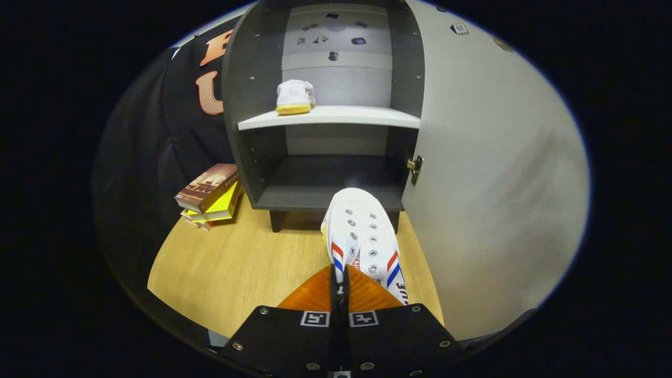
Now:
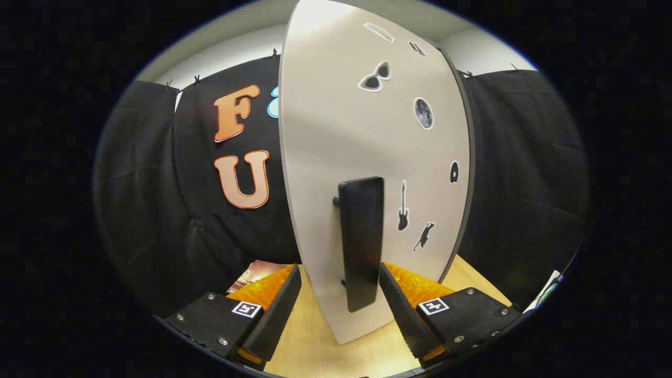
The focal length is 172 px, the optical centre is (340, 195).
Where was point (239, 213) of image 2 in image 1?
[212, 122]
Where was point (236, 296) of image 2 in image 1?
on the gripper
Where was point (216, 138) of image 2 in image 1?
[201, 63]
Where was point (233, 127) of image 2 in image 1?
[218, 52]
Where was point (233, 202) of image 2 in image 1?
[207, 110]
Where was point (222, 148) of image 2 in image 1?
[205, 69]
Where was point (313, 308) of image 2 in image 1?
[257, 213]
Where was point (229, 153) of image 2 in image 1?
[209, 68]
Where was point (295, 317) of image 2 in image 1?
[235, 223]
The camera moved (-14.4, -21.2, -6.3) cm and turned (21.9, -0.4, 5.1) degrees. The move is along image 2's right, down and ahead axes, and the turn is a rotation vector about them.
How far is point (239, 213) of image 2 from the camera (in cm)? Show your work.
In image 1: (212, 122)
Lens distortion: too large to triangulate
Depth by eye ≈ 75.2 cm
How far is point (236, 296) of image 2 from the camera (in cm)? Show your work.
In image 1: it moves with the camera, so can't triangulate
Depth by eye ≈ 7.9 cm
